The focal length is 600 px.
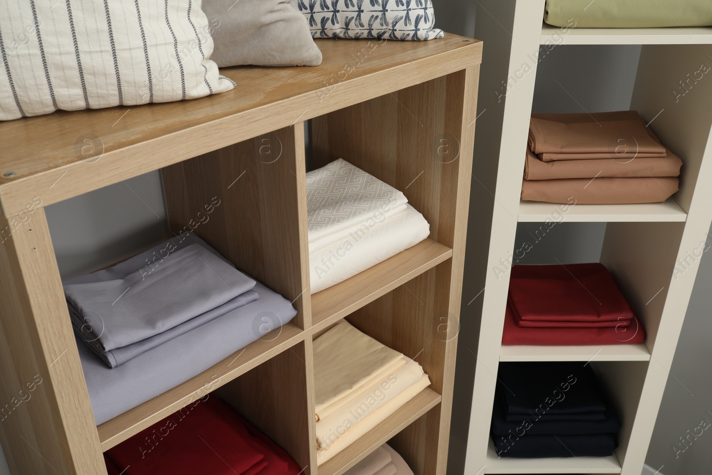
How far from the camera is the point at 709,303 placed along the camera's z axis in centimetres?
172

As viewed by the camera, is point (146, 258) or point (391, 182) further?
point (391, 182)

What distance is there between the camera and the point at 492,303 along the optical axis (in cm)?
138

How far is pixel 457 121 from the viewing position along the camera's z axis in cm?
110

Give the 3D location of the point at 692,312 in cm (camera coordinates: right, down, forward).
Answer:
(99, 22, 176)

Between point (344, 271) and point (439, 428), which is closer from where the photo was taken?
point (344, 271)

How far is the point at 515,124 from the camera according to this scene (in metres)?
1.18

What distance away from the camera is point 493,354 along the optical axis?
144 cm

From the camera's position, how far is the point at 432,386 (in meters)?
1.40

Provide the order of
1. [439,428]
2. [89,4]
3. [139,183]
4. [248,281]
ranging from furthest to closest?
[439,428]
[139,183]
[248,281]
[89,4]

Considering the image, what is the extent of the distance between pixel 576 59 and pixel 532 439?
40.8 inches

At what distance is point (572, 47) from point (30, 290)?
1.47m

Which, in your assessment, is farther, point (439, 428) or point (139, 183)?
point (439, 428)

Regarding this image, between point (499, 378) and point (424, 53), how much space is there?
104cm

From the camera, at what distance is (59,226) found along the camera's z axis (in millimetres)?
1075

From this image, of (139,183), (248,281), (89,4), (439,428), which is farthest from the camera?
(439,428)

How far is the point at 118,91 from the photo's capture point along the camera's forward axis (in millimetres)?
727

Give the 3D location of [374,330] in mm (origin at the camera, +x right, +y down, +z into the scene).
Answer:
(46, 229, 1479)

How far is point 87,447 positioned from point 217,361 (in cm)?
21

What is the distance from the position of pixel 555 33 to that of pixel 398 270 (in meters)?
0.53

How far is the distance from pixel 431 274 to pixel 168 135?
73cm

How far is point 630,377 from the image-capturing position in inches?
61.1

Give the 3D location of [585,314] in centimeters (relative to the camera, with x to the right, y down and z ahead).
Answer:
(56, 19, 146)
